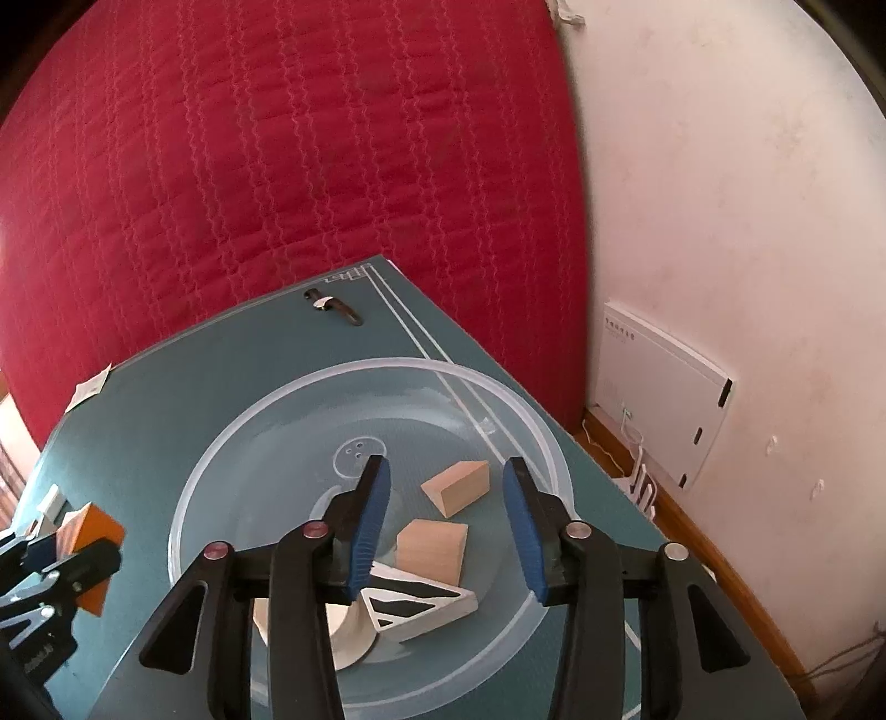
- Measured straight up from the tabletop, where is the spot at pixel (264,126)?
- 30.9 centimeters
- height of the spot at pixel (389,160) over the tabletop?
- 17.5 centimeters
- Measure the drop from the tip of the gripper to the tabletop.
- 5.7 centimeters
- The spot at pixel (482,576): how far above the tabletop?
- 0.0 centimeters
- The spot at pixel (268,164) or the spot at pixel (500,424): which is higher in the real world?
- the spot at pixel (268,164)
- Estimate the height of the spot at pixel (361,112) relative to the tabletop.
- 28.2 centimeters
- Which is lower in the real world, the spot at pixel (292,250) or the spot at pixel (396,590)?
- the spot at pixel (396,590)
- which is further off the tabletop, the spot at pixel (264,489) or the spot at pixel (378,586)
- the spot at pixel (378,586)
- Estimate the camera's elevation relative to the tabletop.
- 16.3 centimeters
